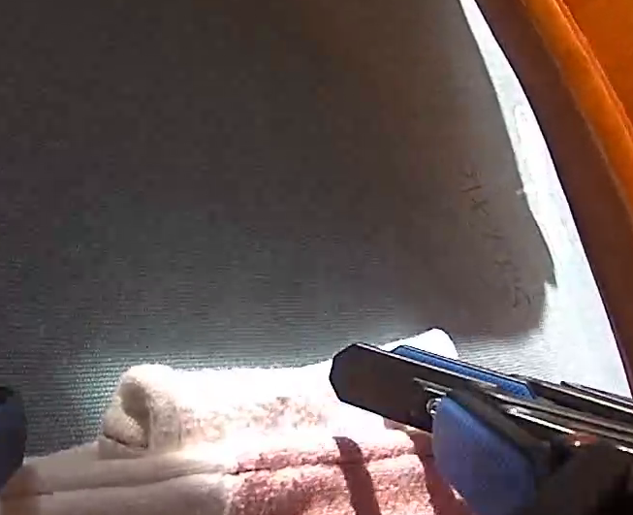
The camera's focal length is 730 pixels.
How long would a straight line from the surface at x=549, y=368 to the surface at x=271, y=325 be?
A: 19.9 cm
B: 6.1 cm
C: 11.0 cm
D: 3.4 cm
A
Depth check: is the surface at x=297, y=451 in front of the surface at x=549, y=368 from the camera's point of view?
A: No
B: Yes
B
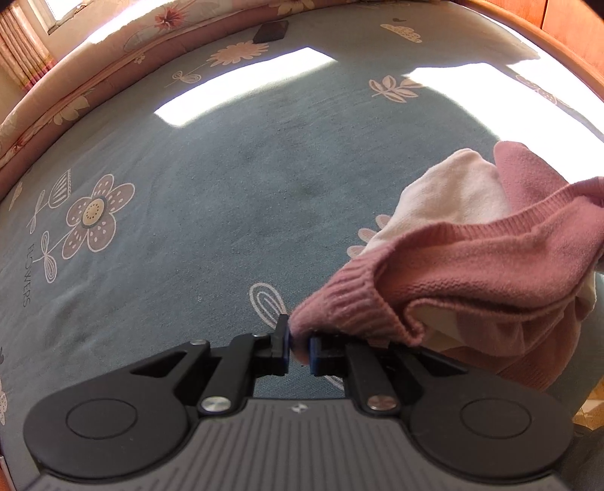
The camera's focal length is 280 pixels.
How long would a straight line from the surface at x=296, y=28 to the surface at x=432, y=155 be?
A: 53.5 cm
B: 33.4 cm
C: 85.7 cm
A
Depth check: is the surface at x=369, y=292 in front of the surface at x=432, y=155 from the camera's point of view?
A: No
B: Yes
B
